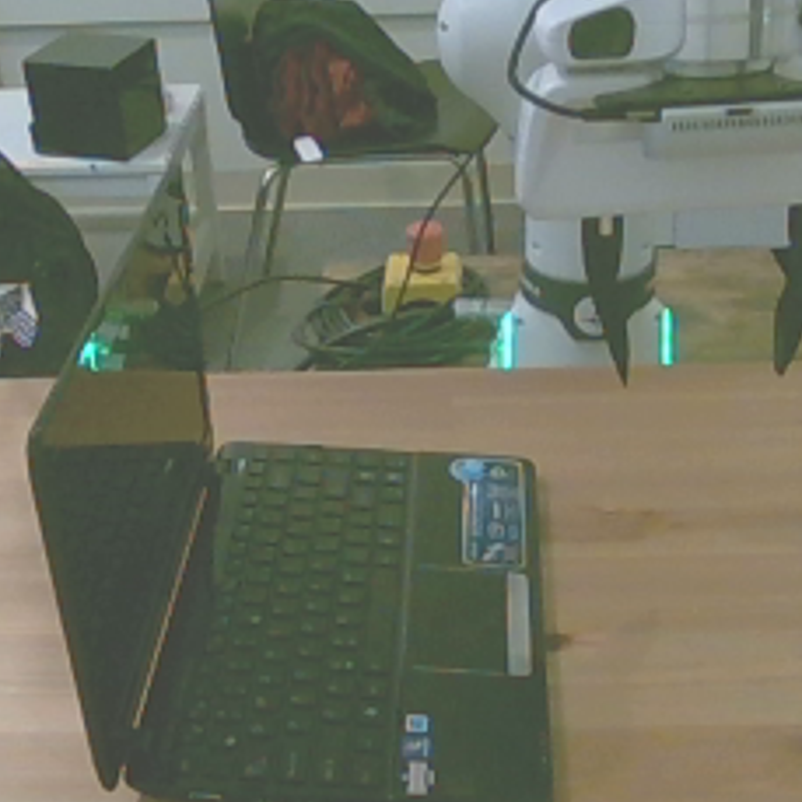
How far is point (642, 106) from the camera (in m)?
0.69
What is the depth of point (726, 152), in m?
0.69
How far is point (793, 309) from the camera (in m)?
0.74
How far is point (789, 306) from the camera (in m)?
0.74
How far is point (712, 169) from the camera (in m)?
0.70
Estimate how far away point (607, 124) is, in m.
0.69
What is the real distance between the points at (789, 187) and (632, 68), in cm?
10.6
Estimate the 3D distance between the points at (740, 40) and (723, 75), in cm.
2.3
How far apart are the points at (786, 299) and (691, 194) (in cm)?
8.3
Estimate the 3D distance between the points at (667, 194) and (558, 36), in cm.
10.1
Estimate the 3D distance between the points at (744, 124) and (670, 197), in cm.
5.0
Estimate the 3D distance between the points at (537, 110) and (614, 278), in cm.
10.3
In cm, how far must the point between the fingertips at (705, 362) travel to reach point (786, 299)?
5.6
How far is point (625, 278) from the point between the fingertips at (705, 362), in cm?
7.3
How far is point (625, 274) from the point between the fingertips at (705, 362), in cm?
7.5
